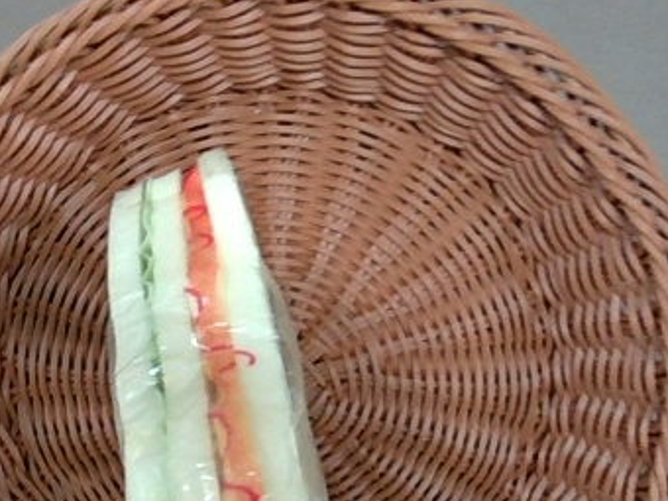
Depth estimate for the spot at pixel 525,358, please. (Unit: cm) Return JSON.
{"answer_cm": 30.6}
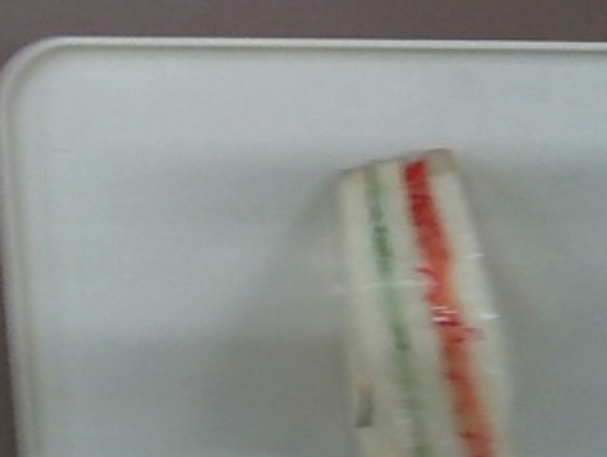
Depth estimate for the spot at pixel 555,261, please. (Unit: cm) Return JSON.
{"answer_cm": 36.9}
